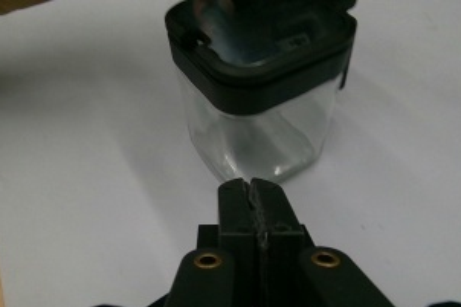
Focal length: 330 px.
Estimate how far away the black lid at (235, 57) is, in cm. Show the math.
Real span: about 8.4 cm
Edge pixels: (173, 57), (348, 57)
Span in the image = 348 - 173 = 175 px
Distance from the camera = focal length * real span / span in the image = 330 * 8.4 / 175 = 15.8 cm
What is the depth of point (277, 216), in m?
0.078
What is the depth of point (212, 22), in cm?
15.7
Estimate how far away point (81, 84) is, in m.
0.277
